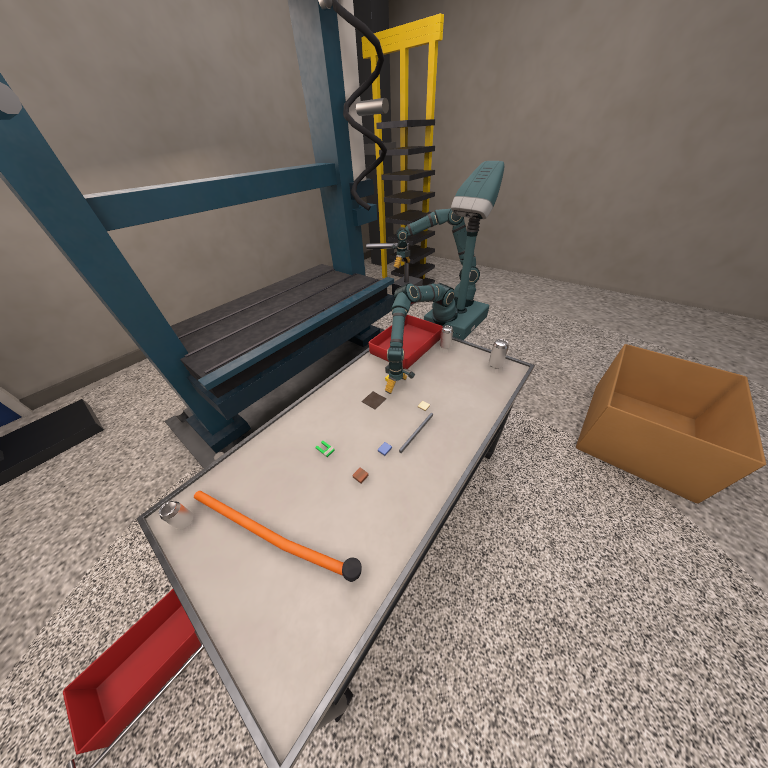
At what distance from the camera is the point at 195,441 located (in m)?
2.163

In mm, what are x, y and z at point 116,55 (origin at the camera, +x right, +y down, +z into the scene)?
(-2228, -2736, 2244)

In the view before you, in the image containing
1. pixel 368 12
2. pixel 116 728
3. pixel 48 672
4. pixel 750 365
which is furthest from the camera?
pixel 368 12

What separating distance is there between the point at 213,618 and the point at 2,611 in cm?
188.4

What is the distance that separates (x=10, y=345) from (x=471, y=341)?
14.525 feet

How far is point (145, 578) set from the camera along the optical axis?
156.7 cm

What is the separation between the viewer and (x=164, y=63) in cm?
245.7

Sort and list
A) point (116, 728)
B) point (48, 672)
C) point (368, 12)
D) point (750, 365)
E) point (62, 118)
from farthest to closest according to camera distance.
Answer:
point (368, 12), point (750, 365), point (62, 118), point (48, 672), point (116, 728)

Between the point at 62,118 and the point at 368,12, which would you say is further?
the point at 368,12

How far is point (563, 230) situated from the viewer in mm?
3852

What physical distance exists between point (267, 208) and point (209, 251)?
986 millimetres

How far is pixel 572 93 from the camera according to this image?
10.222ft

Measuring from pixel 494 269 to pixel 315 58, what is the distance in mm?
3800

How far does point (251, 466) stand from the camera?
1097 mm

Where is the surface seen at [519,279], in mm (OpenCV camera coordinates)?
(2177, -1679, 4329)

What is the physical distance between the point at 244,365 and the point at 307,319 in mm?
599

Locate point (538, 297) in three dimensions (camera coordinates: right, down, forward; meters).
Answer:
(2.209, -1.237, 3.852)

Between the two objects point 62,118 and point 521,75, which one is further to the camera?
point 521,75

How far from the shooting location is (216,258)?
3.392 meters

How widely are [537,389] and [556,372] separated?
1.186ft

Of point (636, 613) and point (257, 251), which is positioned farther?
point (257, 251)

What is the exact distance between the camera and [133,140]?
2.494m

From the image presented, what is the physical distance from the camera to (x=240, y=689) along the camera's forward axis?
65.2 centimetres
